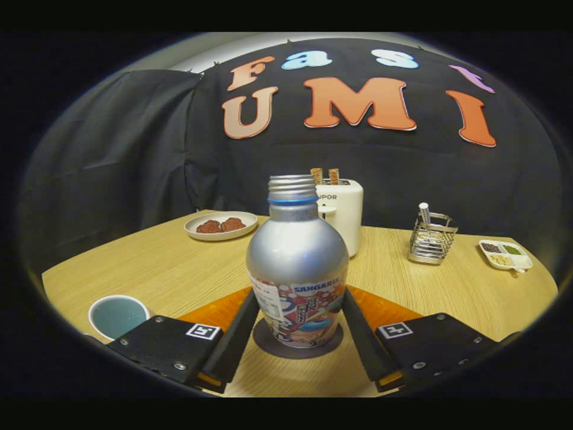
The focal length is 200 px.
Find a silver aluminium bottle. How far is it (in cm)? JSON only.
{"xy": [295, 251], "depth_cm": 10.1}
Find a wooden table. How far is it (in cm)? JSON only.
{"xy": [158, 263], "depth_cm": 34.5}
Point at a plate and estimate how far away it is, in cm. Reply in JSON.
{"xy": [221, 236], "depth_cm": 46.3}
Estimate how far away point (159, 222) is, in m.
0.80
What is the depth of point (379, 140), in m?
0.56
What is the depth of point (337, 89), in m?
0.54
